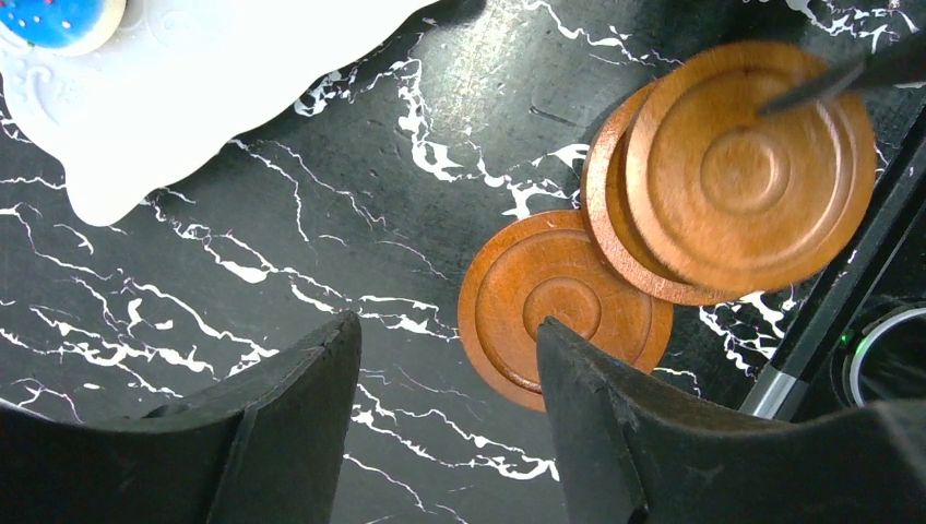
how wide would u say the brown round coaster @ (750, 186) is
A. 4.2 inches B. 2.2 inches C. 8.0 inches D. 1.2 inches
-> A. 4.2 inches
